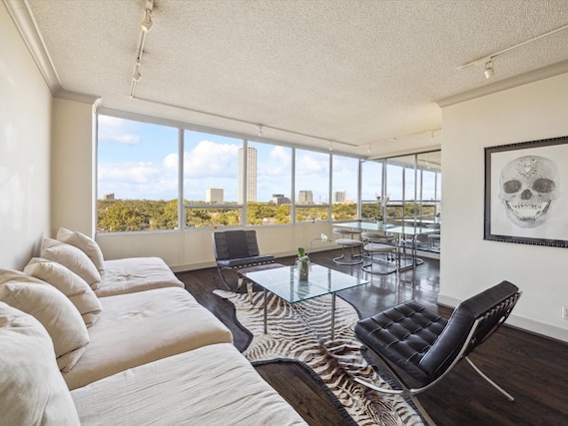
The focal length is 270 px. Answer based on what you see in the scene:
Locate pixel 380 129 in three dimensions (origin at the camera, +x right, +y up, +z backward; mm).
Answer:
(1819, 1568, -4930)

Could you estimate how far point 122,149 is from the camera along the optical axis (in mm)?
4419

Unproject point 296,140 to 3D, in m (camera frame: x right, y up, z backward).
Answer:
(0.30, 1.63, -5.98)

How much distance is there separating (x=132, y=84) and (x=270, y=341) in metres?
3.28

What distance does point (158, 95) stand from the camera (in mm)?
3555

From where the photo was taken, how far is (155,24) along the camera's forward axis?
2.15 metres

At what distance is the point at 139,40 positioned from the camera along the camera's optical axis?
237 centimetres

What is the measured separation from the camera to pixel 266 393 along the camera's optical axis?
1172 mm

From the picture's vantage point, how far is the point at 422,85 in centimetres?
298

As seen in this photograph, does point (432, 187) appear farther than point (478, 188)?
Yes

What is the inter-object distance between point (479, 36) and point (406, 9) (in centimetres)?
76

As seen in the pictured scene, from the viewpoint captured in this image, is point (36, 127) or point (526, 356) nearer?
point (526, 356)

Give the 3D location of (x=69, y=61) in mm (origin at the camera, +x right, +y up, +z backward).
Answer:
(-2127, 1508, -2748)

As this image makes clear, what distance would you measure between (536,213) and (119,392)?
3609mm

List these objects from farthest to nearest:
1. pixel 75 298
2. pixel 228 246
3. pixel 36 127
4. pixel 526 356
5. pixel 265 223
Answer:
pixel 265 223 → pixel 228 246 → pixel 36 127 → pixel 526 356 → pixel 75 298

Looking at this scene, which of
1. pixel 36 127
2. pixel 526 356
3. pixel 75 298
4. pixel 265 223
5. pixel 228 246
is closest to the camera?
pixel 75 298

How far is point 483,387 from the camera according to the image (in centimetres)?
185

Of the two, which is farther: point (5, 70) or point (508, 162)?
point (508, 162)

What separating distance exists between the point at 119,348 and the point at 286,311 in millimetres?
1888

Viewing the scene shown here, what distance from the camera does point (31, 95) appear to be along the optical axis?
2563mm

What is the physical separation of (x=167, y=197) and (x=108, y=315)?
3.13 meters

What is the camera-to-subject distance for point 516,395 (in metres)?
1.77

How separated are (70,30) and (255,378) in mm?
2959
